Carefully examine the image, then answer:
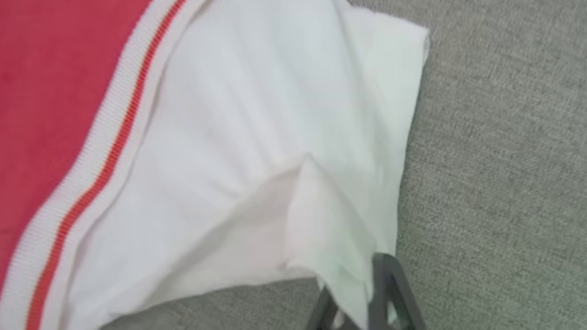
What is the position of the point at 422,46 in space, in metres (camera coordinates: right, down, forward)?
(0.039, -0.035, 0.146)

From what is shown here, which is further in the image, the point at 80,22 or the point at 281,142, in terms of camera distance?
the point at 80,22

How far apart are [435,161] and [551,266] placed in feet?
0.142

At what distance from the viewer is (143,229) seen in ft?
0.442

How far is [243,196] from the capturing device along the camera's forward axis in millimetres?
125

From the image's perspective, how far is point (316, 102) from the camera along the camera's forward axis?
0.419 ft

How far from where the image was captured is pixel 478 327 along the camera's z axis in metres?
0.125

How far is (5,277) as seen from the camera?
5.37 inches

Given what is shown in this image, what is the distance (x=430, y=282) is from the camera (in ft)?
0.427

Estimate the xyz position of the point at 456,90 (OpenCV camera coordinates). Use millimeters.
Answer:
(49, -22, 145)

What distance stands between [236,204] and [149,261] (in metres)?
0.028

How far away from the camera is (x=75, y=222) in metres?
0.137

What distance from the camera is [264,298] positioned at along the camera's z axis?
0.137 metres

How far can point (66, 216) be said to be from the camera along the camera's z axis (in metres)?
0.138

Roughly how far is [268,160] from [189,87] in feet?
0.107

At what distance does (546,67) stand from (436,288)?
0.076 metres

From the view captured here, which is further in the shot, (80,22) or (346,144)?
(80,22)

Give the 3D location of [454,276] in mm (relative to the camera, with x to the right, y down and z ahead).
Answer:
(44, 31, 130)

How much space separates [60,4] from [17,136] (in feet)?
0.141

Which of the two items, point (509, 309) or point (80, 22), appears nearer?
point (509, 309)
